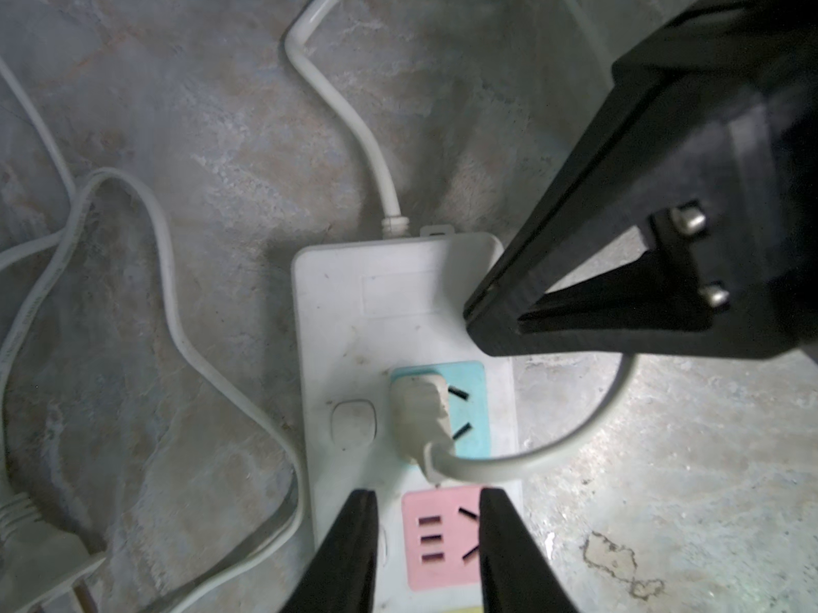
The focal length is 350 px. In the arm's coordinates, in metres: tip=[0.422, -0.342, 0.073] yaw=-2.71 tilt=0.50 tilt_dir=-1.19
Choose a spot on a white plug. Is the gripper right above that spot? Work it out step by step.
White plug: at (418, 418)
Going straight down, the gripper lands at: (427, 461)
Gap right in the picture ≈ -0.003 m
Gap up in the picture ≈ 0.018 m
Picture right, in the arm's axes = (cos(yaw), sin(yaw)) = (cos(-2.71), sin(-2.71)) = (-0.908, -0.418)
Picture up, in the arm's axes = (-sin(yaw), cos(yaw)) = (0.418, -0.908)
Move = gap right × picture right + gap up × picture up = -0.003 × (-0.908, -0.418) + 0.018 × (0.418, -0.908) = (0.010, -0.015) m
Target = tip + move = (0.422, -0.342) + (0.010, -0.015) = (0.432, -0.357) m
Distance to move = √(0.010² + (-0.015)²) = 0.018 m
Lined up (within 0.02 m)? 0.018 < 0.02, so yes
